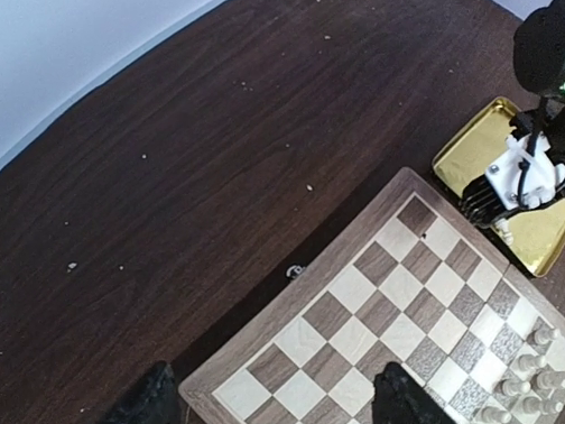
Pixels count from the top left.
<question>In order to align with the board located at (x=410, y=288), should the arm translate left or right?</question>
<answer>Right.</answer>
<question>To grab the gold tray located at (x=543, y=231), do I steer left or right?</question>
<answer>Right.</answer>
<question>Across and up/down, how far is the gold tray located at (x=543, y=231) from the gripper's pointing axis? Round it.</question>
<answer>12 inches right, then 4 inches down.</answer>
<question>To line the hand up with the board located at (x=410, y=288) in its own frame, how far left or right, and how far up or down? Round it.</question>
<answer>5 inches right, then 5 inches down.</answer>
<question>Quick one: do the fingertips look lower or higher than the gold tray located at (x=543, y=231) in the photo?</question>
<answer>Lower.</answer>
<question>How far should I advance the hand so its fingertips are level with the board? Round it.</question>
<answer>7 inches.</answer>
